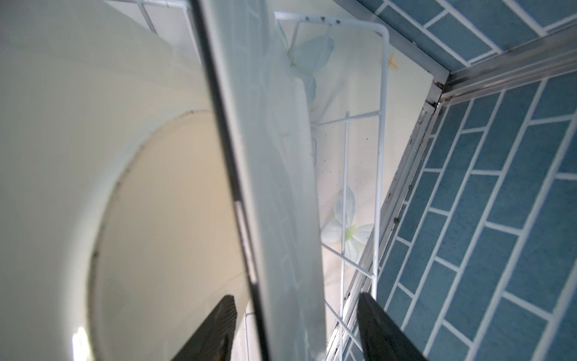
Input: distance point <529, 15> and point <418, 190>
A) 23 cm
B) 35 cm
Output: A
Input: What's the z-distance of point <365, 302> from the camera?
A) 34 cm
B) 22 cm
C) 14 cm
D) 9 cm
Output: D
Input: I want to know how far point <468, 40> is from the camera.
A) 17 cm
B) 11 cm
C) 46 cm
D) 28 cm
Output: D
